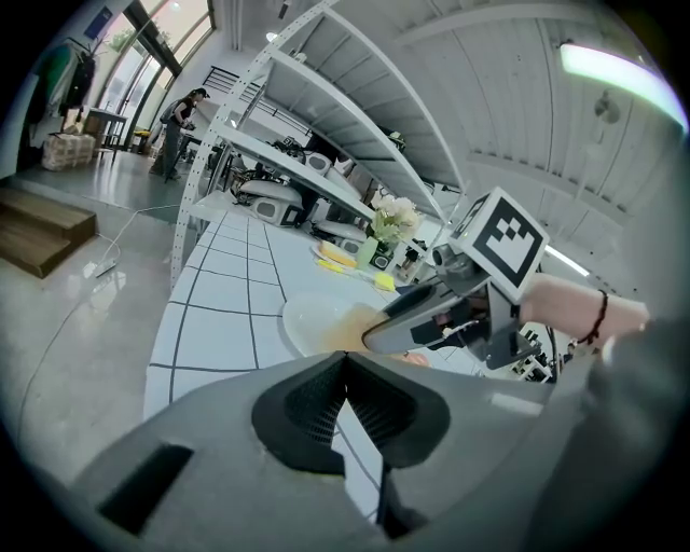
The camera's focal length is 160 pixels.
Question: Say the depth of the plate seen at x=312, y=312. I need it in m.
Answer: 0.228 m.

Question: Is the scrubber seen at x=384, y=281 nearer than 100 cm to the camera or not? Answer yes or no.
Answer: Yes.

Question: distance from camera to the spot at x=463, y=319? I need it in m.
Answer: 0.118 m.

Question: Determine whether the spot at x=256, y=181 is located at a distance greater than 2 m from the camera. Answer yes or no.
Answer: No.

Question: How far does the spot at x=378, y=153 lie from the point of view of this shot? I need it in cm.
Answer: 99.1 cm.

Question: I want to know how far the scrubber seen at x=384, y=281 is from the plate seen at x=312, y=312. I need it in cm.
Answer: 34.5 cm.

